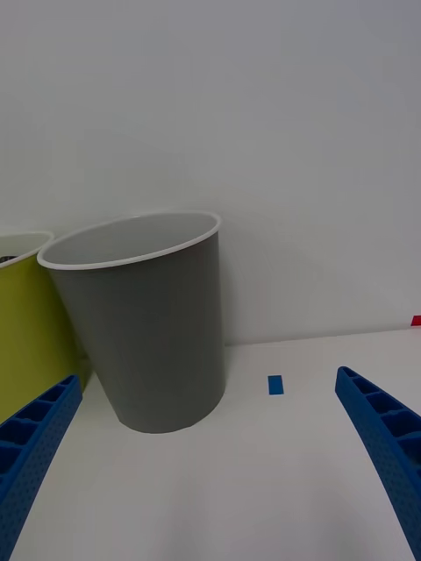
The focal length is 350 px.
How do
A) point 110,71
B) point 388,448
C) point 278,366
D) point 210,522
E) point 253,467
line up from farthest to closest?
1. point 278,366
2. point 110,71
3. point 253,467
4. point 210,522
5. point 388,448

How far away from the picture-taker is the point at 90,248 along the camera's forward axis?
1.519 feet

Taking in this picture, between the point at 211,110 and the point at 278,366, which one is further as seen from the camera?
the point at 278,366

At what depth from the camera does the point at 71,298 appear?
13.26 inches

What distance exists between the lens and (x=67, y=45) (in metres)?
0.404

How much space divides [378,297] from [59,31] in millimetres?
552

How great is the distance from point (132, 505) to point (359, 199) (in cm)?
45.1

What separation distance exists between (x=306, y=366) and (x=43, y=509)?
356 mm

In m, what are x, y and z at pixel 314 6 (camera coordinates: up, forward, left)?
(0.305, 0.375, -0.118)

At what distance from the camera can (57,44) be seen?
40.4 centimetres

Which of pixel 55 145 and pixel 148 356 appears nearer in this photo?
pixel 148 356

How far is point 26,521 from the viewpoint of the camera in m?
0.334

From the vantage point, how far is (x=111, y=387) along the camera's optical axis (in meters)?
0.397

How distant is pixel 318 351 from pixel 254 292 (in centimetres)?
13.1

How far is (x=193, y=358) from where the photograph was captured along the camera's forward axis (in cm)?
38.2

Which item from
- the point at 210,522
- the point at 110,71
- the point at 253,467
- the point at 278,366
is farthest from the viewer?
the point at 278,366

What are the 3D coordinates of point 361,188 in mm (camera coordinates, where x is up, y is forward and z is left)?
(126, 455, -206)

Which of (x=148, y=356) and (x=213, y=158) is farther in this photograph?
(x=213, y=158)

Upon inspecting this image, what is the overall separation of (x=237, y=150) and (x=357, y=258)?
0.231m

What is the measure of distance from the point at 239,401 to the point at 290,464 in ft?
0.355

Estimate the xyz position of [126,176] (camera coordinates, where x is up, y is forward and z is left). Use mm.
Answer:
(144, 464, 108)

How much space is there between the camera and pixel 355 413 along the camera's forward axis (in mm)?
123

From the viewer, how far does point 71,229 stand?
1.652ft
